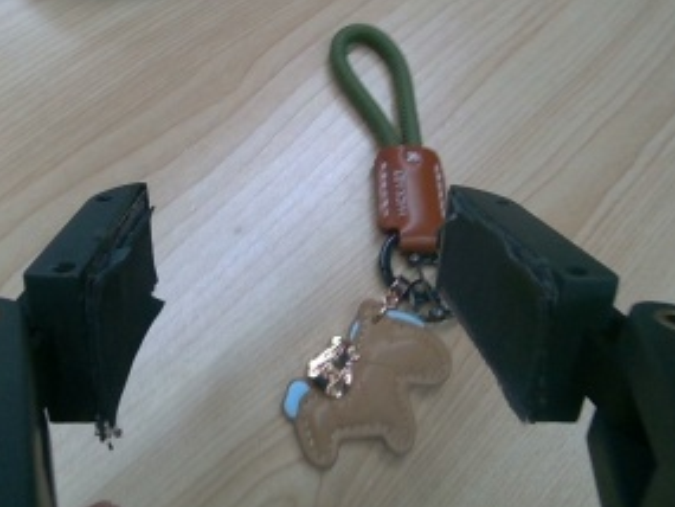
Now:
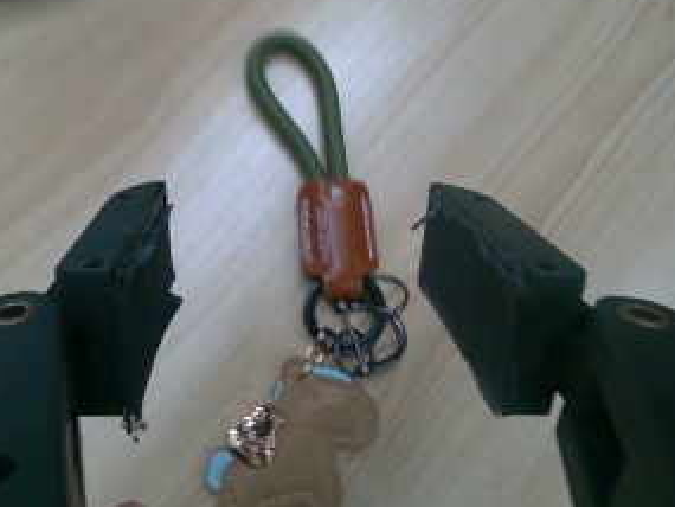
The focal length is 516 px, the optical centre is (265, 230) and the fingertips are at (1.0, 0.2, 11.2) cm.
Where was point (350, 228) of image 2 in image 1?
[425, 189]
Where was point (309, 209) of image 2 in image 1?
[386, 171]
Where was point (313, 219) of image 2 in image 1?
[391, 179]
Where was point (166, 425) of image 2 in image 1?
[246, 356]
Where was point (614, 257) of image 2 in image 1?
[666, 240]
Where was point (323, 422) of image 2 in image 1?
[396, 362]
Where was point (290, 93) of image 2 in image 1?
[367, 76]
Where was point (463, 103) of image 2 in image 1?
[522, 98]
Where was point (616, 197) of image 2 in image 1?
[666, 189]
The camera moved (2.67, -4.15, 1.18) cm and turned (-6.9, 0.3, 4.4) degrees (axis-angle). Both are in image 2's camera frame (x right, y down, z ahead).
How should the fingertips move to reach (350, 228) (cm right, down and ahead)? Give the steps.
In image 1: (425, 189)
Lens distortion: small
Corrected for the turn = (425, 189) rotated by (6.9, -0.3, -4.4) degrees = (419, 113)
Parallax in y = 113 - 228 = -115 px
Pixels from centre = 113 - 230 = -117 px
Depth = (focal length * move down - pixels from centre * move ahead) / parallax = (516 * (-4.15) - (-117) * 1.18) / (-115) = (-2141.4 - (-138.06)) / (-115) = -2003.34 / (-115) = 17.4 cm
Right of the camera = (x - centre x) * depth / focal length = (350 - 265) * 17.4 / 516 = 2.9 cm
Down from the camera = (y - centre y) * depth / focal length = (228 - 230) * 17.4 / 516 = -0.1 cm
Offset = (right, down, depth) - fingertips = (2.9, -0.1, 17.4) - (1.0, 0.2, 11.2) = (1.9, -0.3, 6.2) cm
Is that point where the fingertips would close? no
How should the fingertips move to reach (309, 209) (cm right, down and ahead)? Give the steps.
In image 1: (386, 171)
Lens distortion: small
Corrected for the turn = (386, 171) rotated by (6.9, -0.3, -4.4) degrees = (378, 98)
Parallax in y = 98 - 209 = -111 px
Pixels from centre = 98 - 230 = -132 px
Depth = (focal length * move down - pixels from centre * move ahead) / parallax = (516 * (-4.15) - (-132) * 1.18) / (-111) = (-2141.4 - (-155.76)) / (-111) = -1985.64 / (-111) = 17.9 cm
Right of the camera = (x - centre x) * depth / focal length = (309 - 265) * 17.9 / 516 = 1.5 cm
Down from the camera = (y - centre y) * depth / focal length = (209 - 230) * 17.9 / 516 = -0.7 cm
Offset = (right, down, depth) - fingertips = (1.5, -0.7, 17.9) - (1.0, 0.2, 11.2) = (0.5, -0.9, 6.7) cm
Is that point where the fingertips would close? no
